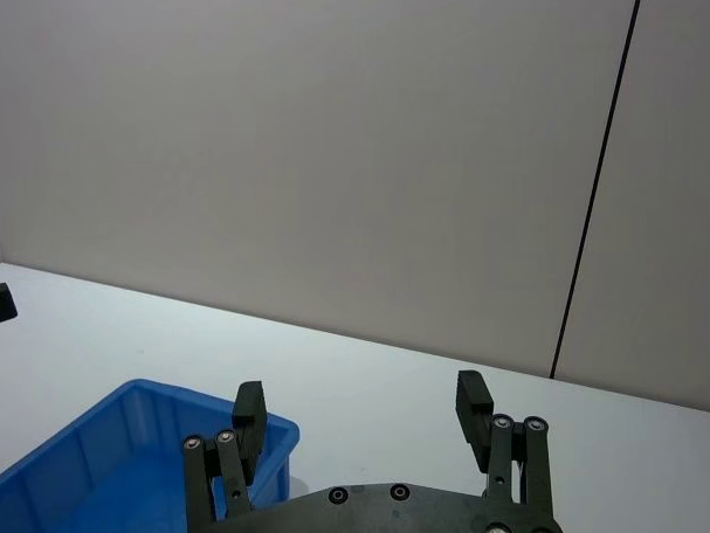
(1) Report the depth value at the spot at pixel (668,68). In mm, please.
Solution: 426
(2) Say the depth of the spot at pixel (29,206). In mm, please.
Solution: 792
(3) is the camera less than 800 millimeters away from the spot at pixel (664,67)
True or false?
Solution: True.
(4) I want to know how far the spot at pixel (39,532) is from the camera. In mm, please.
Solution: 342
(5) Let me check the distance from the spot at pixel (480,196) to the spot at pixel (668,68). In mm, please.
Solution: 205
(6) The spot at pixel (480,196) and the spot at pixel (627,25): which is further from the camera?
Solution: spot at pixel (480,196)
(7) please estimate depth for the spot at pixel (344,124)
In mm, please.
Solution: 553
